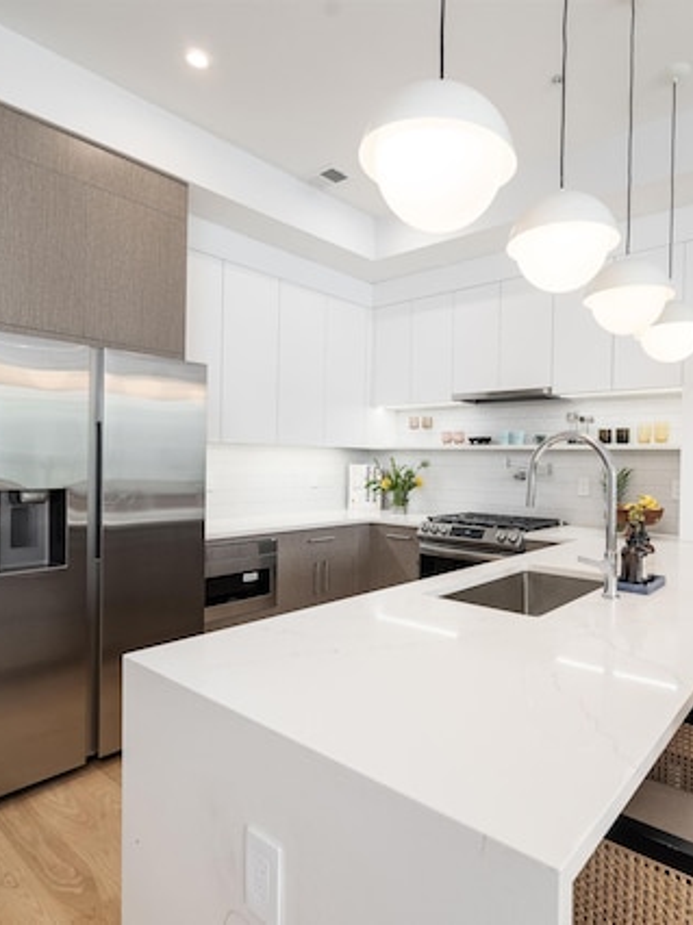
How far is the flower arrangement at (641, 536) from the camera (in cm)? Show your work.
Opposite edges: (642, 496), (640, 584)
True size: about 28.9 cm
Size in the image = sqrt((642 - 640)^2 + (584 - 496)^2) = 88 px
Focal length: about 580 px
Distance = focal length * true size / size in the image = 580 * 28.9 / 88 = 190.5 cm
